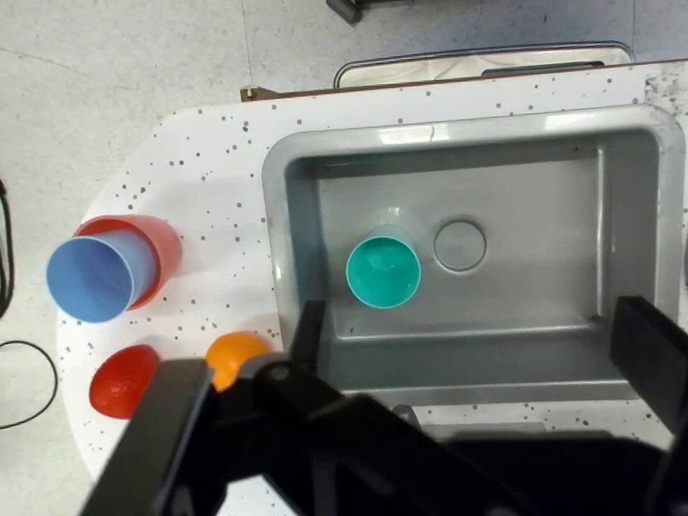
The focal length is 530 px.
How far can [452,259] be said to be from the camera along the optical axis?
39.4 cm

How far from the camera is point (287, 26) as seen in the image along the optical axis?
0.84 meters

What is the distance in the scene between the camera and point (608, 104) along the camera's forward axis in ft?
0.96

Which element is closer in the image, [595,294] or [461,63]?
[595,294]

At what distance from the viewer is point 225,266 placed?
1.164ft

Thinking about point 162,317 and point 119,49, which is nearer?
point 162,317

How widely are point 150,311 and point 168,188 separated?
86 millimetres

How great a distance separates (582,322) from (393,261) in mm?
158

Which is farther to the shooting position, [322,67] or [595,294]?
[322,67]

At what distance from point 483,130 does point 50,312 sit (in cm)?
96.7

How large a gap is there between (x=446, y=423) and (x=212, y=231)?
20.1 centimetres

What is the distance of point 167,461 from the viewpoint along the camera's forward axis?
0.274 feet

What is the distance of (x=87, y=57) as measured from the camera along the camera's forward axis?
35.48 inches

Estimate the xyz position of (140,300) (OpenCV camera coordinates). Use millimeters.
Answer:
(-116, 24, 312)

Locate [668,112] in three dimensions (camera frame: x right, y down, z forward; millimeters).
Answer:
(186, -83, 289)

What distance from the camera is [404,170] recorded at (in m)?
0.39

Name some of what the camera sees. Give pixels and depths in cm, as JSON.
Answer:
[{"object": "grey metal rectangular sink", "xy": [542, 229], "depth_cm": 37.9}, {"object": "red plastic cup", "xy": [167, 246], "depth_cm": 33.1}, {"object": "teal-green plastic cup", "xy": [383, 274], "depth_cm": 34.6}, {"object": "light-blue plastic cup", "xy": [94, 279], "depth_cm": 30.5}]

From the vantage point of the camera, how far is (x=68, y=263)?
0.979ft
